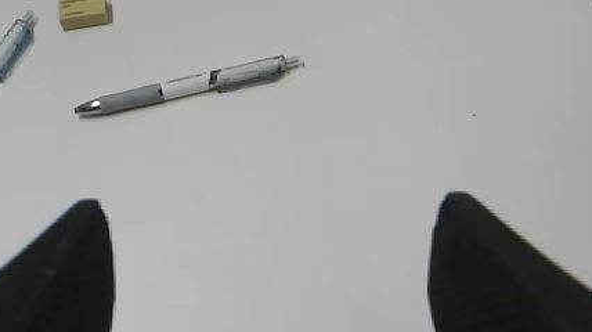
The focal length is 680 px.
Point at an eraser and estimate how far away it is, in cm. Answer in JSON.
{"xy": [82, 11], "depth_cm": 46.2}
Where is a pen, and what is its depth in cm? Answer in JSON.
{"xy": [18, 36], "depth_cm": 45.4}
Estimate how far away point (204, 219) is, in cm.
37.6
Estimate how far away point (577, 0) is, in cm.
47.4
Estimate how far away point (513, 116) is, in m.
0.414
